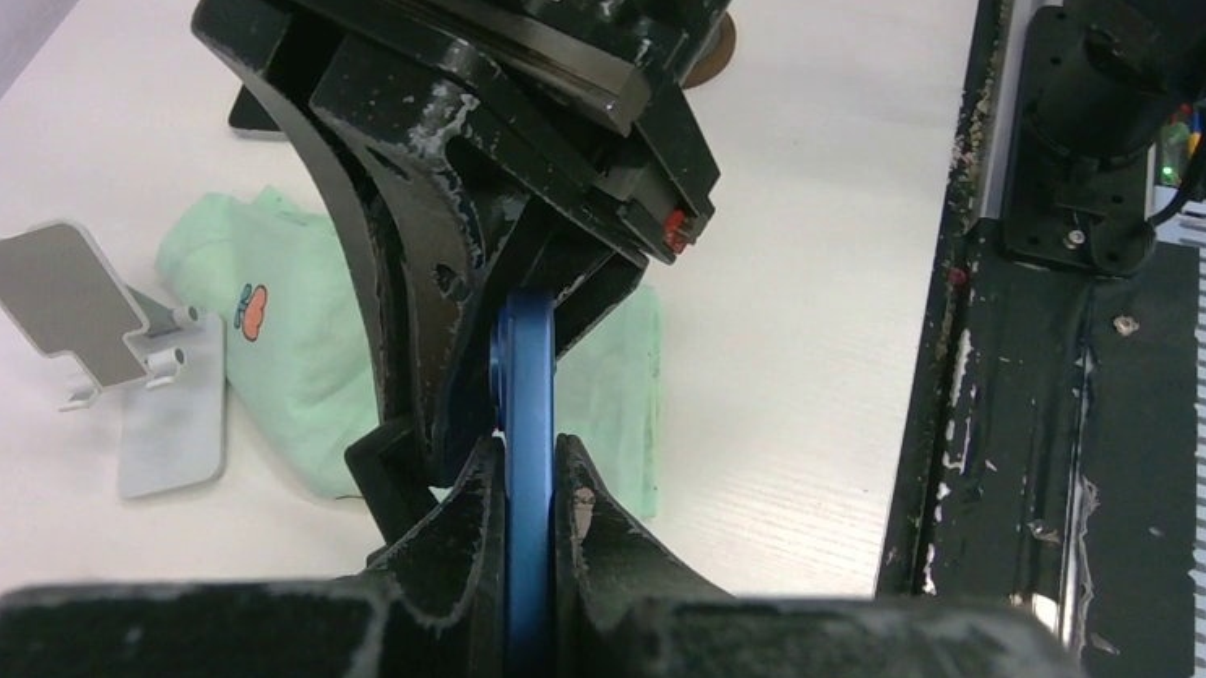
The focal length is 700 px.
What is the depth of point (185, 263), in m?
0.44
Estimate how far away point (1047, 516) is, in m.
0.34
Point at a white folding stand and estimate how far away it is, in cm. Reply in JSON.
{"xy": [46, 266], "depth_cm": 34.2}
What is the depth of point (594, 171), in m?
0.13
